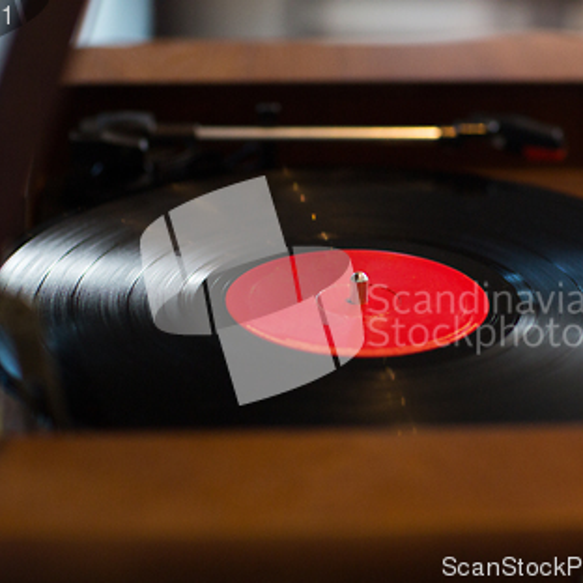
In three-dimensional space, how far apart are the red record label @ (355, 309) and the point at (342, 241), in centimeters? Going straight from the red record label @ (355, 309) to the point at (342, 241) covers 6.7 centimeters.
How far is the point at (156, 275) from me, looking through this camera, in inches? In camera coordinates, the point at (156, 275) has a depth of 20.9 inches.
